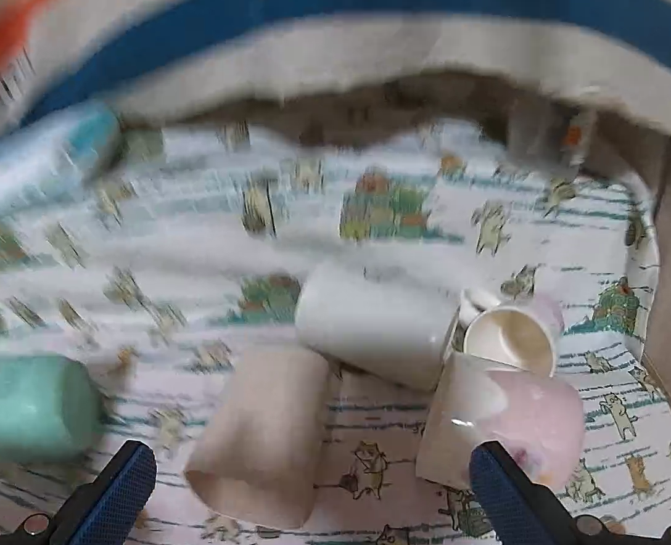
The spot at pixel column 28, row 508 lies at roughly 17.9cm from the camera.
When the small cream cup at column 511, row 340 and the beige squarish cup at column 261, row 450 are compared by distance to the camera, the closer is the beige squarish cup.
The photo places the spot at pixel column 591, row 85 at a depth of 18.9cm.
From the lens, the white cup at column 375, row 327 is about 26.7cm away.
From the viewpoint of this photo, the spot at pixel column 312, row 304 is 28.1cm away.
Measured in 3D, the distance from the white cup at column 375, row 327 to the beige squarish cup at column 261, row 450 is 12.3cm.
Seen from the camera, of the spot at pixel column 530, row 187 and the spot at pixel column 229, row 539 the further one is the spot at pixel column 530, row 187.
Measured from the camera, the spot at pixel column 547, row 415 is 17.6cm away.
